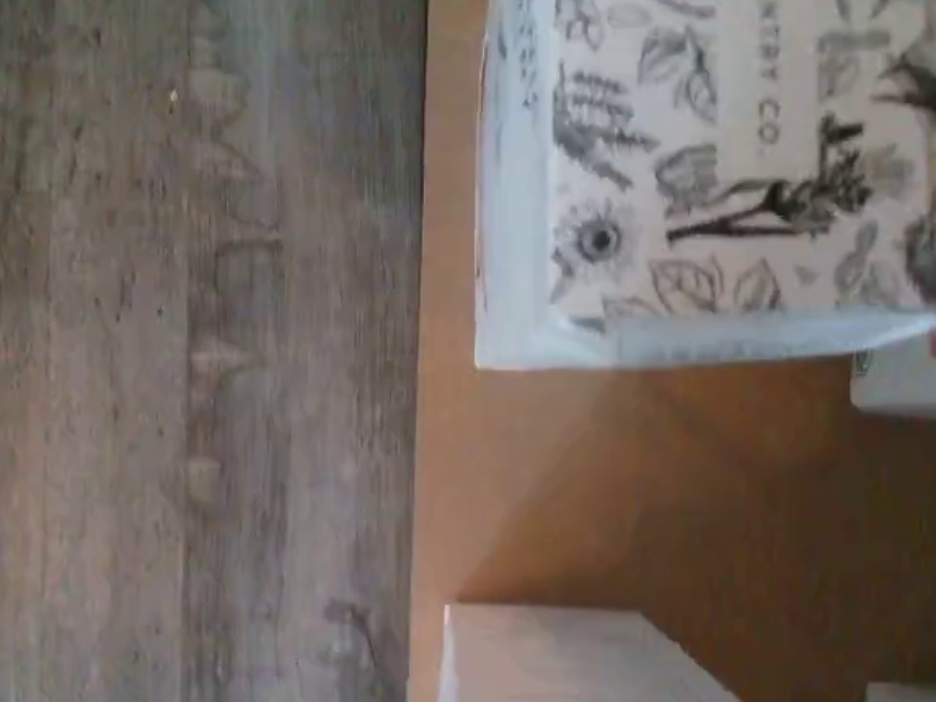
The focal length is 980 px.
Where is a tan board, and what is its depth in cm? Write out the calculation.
Position in the image: (626, 474)
Endpoints: (419, 373), (847, 373)
Span in the image = 847 − 419 = 428 px
Real span ≈ 14.3 cm
Depth = focal length × real span ÷ span in the image = 980 × 14.3 ÷ 428 = 32.7 cm
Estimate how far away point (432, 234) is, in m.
0.33
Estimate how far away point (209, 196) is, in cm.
40.0
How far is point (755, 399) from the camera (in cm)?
33.1
